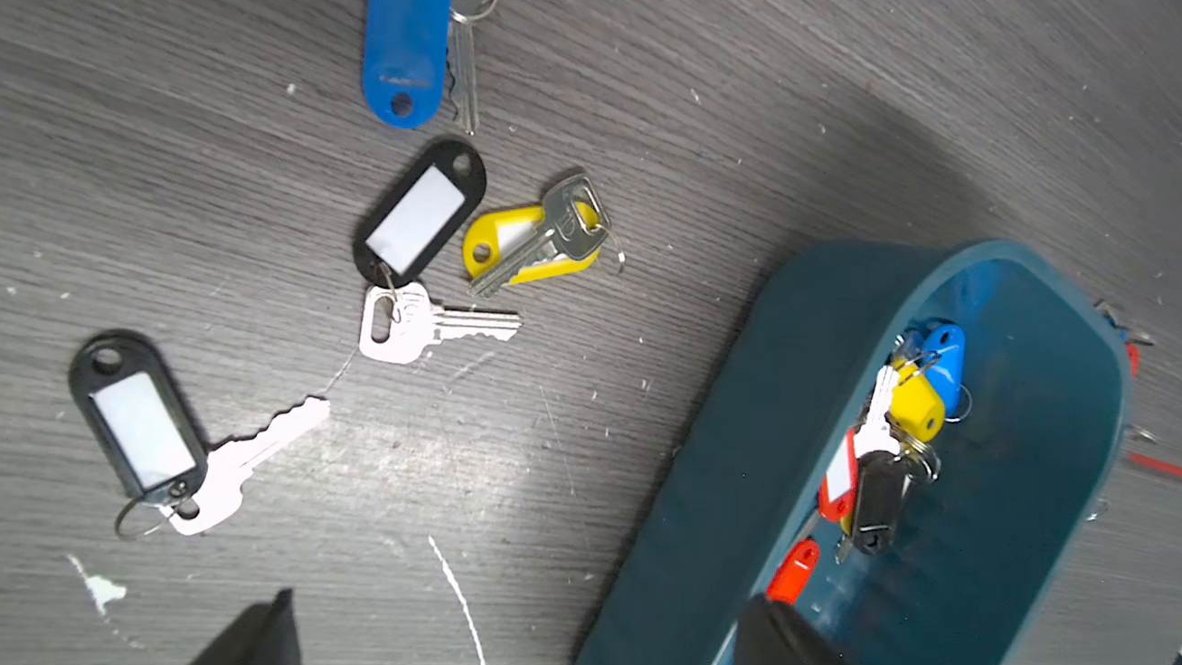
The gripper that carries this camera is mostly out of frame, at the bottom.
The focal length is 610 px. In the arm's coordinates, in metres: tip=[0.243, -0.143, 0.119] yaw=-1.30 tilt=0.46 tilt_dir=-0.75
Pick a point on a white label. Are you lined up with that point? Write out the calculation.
White label: pixel (431, 201)
Where the gripper would land: (369, 392)
Gap right in the image ≈ 0.021 m
Gap up in the image ≈ 0.056 m
Image right, in the arm's axes = (cos(yaw), sin(yaw)) = (cos(-1.30), sin(-1.30)) = (0.267, -0.964)
Image up, in the arm's axes = (-sin(yaw), cos(yaw)) = (0.964, 0.267)
Move = gap right × image right + gap up × image up = 0.021 × (0.267, -0.964) + 0.056 × (0.964, 0.267) = (0.060, -0.005) m
Target = tip + move = (0.243, -0.143) + (0.060, -0.005) = (0.303, -0.148) m
Length of the move = √(0.060² + (-0.005)²) = 0.060 m
Lined up (within 0.02 m)? 0.060 ≥ 0.02, so no
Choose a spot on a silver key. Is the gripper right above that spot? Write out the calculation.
Silver key: pixel (420, 326)
Where the gripper would land: (369, 392)
Gap right in the image ≈ 0.017 m
Gap up in the image ≈ 0.019 m
Image right, in the arm's axes = (cos(yaw), sin(yaw)) = (cos(-1.30), sin(-1.30)) = (0.267, -0.964)
Image up, in the arm's axes = (-sin(yaw), cos(yaw)) = (0.964, 0.267)
Move = gap right × image right + gap up × image up = 0.017 × (0.267, -0.964) + 0.019 × (0.964, 0.267) = (0.023, -0.011) m
Target = tip + move = (0.243, -0.143) + (0.023, -0.011) = (0.266, -0.154) m
Length of the move = √(0.023² + (-0.011)²) = 0.025 m
Lined up (within 0.02 m)? 0.025 ≥ 0.02, so no
